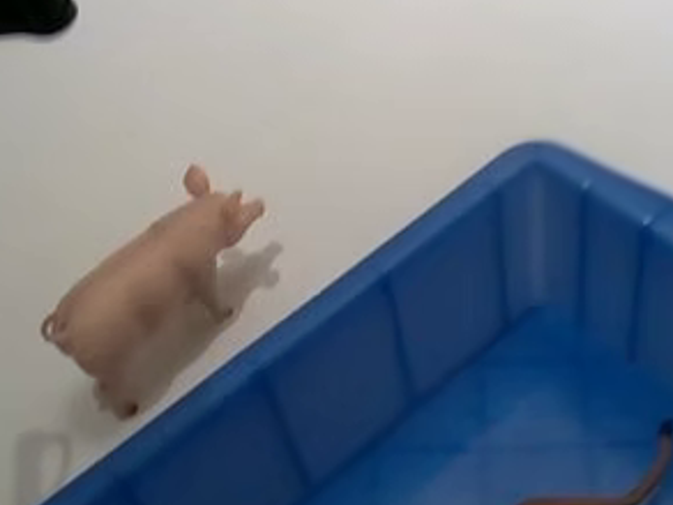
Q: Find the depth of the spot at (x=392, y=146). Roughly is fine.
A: 41 cm
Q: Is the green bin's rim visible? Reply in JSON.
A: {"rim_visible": true, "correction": "The bin is blue, not green."}
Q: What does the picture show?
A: A pink toy pig stands on a white surface beside a blue plastic bin.
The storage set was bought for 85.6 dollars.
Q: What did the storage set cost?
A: 85.6 dollars
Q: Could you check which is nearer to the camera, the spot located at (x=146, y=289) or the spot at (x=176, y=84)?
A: the spot located at (x=146, y=289)
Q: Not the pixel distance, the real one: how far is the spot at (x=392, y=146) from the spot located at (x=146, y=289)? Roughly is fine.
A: 14 cm
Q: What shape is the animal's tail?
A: A curled loop
